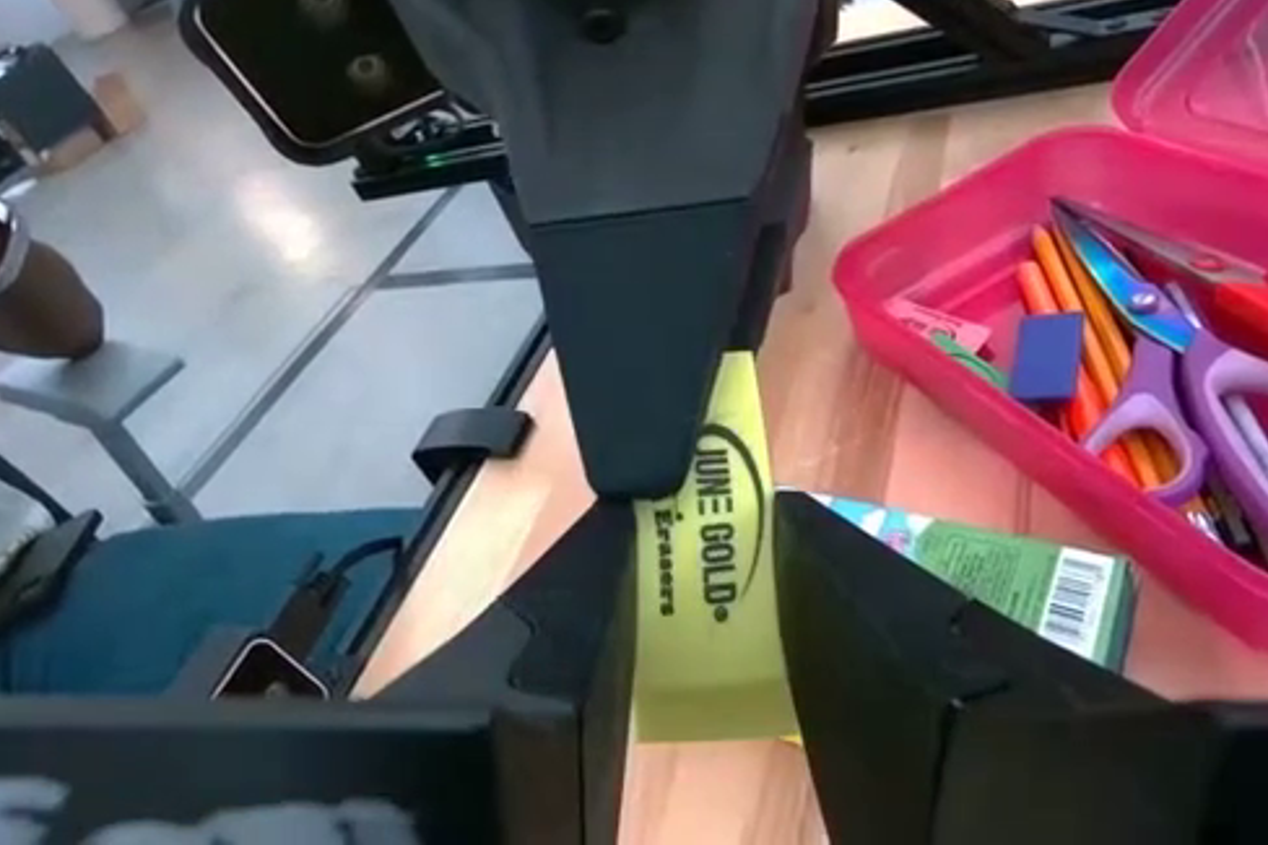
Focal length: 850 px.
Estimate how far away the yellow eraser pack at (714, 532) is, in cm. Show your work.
True size ~ 4.4 cm
Edges: (714, 383), (714, 739)
Size in pixels = 739 - 383 = 356 px
Depth = focal length * true size / size in pixels = 850 * 4.4 / 356 = 10.5 cm
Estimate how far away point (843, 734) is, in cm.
7.9
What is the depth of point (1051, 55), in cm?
44.4
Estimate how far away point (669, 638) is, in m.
0.102
